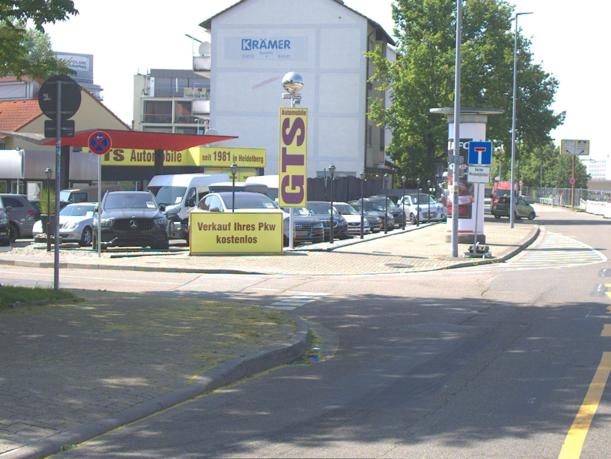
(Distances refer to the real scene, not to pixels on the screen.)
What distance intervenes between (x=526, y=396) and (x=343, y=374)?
2.08 metres

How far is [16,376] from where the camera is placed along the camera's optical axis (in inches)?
415

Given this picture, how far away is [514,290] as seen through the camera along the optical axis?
74.7 feet

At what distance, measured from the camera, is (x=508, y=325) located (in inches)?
640

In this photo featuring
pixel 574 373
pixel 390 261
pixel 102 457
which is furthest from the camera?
pixel 390 261

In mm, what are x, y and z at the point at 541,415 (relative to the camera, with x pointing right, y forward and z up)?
(1745, 9701, -1363)

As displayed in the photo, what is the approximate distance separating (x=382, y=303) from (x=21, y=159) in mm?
41902

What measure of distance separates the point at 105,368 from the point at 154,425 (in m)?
1.93

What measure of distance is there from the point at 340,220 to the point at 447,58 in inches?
1357

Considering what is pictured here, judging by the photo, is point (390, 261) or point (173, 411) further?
point (390, 261)

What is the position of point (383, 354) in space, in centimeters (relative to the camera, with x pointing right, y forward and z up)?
(81, 1365, -129)

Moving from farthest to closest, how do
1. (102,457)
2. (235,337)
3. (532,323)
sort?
(532,323), (235,337), (102,457)

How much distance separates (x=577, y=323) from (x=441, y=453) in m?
8.48

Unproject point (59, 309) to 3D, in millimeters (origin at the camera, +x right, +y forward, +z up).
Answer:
(-2976, 15815, -964)

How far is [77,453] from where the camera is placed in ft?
27.5

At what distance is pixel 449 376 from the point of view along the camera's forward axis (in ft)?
39.4

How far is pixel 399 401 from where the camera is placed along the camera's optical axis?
10.5 meters

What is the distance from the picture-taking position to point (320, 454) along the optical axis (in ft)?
27.2

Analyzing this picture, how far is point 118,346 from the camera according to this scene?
12.5 metres

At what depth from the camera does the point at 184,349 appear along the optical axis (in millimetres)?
12435

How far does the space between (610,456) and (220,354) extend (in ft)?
16.7

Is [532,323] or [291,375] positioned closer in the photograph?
[291,375]
